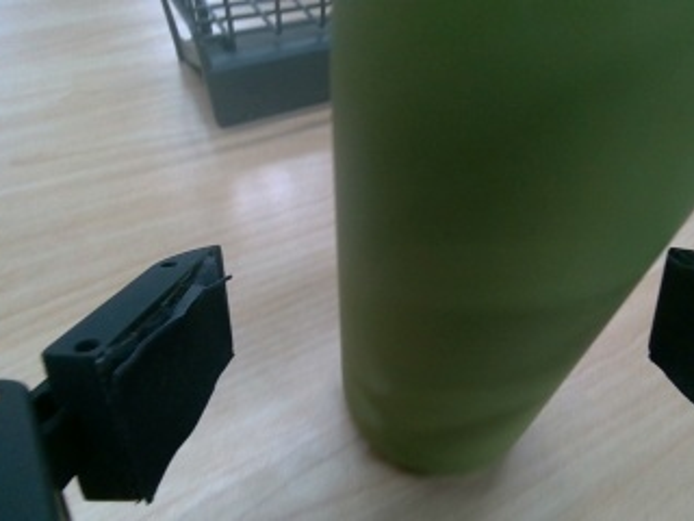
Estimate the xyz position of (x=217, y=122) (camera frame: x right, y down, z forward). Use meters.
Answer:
(-0.079, -0.085, 0.300)

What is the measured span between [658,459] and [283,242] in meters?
0.189

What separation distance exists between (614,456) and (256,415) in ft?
0.452

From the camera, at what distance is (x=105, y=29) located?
388 millimetres

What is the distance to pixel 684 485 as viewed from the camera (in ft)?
0.528

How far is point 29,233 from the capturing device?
0.249 metres

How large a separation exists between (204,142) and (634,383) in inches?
10.44

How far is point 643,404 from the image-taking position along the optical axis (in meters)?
0.182

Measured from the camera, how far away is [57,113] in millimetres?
315

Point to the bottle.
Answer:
(497, 218)

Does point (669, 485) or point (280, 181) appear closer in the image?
point (669, 485)

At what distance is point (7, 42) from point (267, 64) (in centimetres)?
22.3

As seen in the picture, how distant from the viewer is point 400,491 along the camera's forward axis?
16.5cm

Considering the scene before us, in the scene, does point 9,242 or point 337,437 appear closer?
point 337,437

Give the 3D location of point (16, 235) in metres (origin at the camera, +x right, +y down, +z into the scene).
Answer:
(-0.162, -0.012, 0.248)

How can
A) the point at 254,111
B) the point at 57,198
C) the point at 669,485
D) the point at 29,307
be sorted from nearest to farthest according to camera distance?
the point at 669,485, the point at 29,307, the point at 57,198, the point at 254,111

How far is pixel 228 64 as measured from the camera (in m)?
0.279

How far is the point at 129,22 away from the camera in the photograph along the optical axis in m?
0.395
